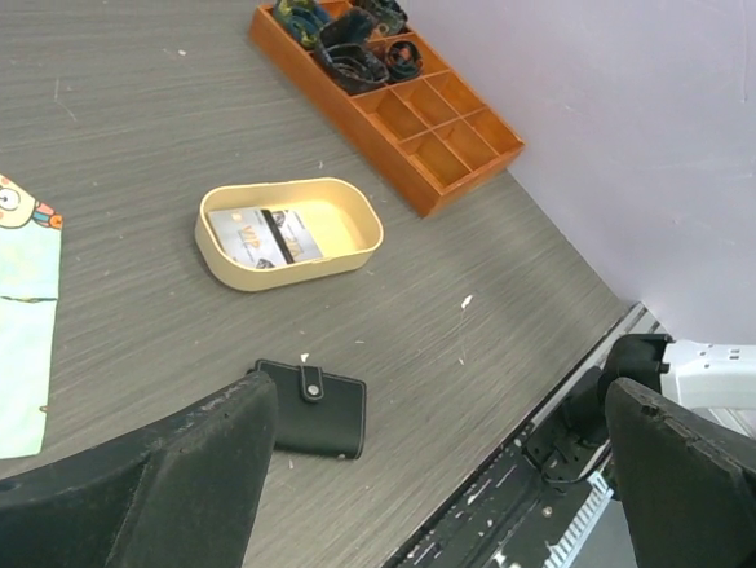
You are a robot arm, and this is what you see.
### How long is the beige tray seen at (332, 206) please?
7.7 in

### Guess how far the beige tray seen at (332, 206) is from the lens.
25.4 in

